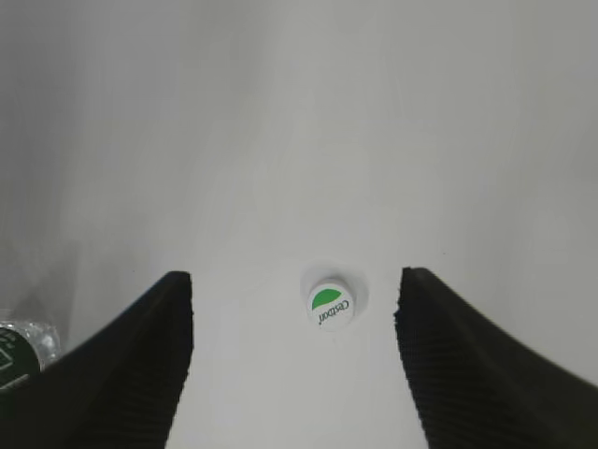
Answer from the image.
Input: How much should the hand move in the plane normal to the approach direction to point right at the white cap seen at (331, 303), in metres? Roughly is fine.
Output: right by 0.02; down by 0.10
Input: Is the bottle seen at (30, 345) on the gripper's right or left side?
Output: left
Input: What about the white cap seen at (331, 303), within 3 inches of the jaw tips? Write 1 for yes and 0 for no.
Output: 0
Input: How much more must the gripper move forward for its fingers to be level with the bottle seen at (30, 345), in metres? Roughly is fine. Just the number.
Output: 0.14
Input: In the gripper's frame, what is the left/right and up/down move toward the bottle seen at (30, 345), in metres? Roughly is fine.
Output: left by 0.17; down by 0.13
